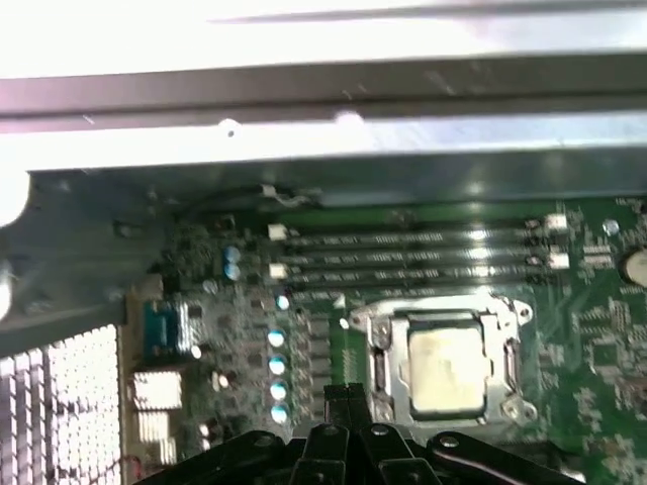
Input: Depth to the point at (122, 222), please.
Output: 0.142 metres
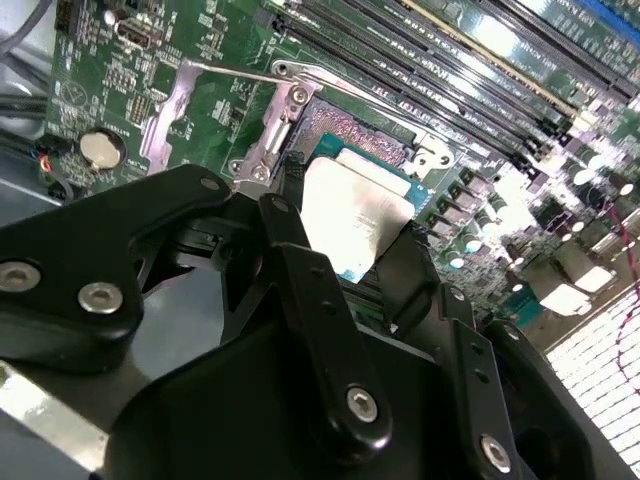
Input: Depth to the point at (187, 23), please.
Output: 0.173 metres
